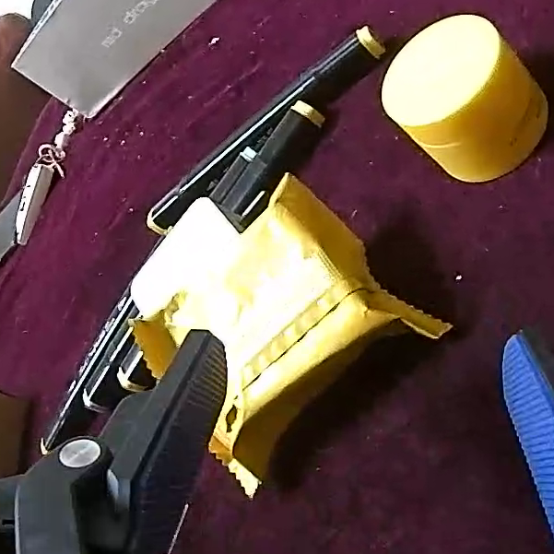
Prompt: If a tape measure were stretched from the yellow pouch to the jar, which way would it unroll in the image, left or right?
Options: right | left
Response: right

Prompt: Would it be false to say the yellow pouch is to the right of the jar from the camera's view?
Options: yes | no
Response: yes

